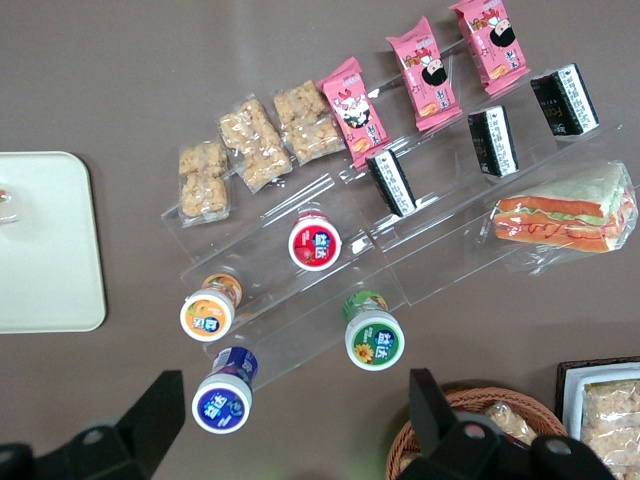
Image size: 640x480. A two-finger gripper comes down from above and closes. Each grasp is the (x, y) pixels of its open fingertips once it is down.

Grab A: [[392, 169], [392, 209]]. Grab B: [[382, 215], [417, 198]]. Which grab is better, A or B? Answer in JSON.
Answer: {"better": "B", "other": "too_narrow"}

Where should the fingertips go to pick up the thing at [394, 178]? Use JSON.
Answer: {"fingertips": [[368, 193], [408, 171]]}

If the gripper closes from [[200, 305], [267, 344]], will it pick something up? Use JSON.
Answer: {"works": false, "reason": "finger_hits_object"}

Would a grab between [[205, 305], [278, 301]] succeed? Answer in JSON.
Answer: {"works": false, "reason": "finger_hits_object"}

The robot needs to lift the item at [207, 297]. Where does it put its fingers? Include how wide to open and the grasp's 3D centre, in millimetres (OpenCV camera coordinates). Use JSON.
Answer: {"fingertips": [[183, 288], [241, 325]], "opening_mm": 77, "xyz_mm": [-128, 76, 439]}

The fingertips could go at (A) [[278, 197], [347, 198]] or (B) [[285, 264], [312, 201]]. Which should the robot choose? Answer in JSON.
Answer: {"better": "B", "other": "misses"}

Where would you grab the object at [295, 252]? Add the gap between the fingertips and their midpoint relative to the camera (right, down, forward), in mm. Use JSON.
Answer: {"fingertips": [[281, 241], [348, 238]], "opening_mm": 74, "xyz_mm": [-11, -1, 430]}

